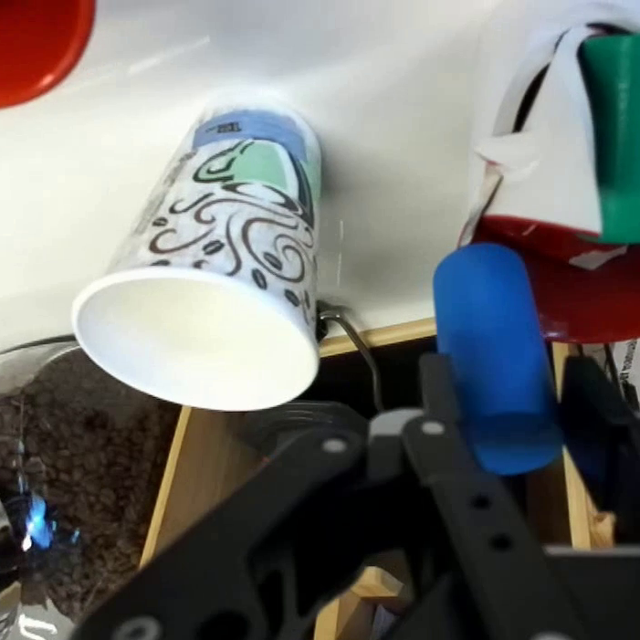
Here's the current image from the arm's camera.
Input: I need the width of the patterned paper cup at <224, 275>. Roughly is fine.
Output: Just about 0.07 m.
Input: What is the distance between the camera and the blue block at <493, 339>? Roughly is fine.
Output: The depth is 0.17 m.
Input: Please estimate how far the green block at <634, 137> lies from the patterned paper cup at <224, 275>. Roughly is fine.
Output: Looks like 0.13 m.
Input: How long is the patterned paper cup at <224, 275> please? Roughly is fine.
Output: Maybe 0.12 m.
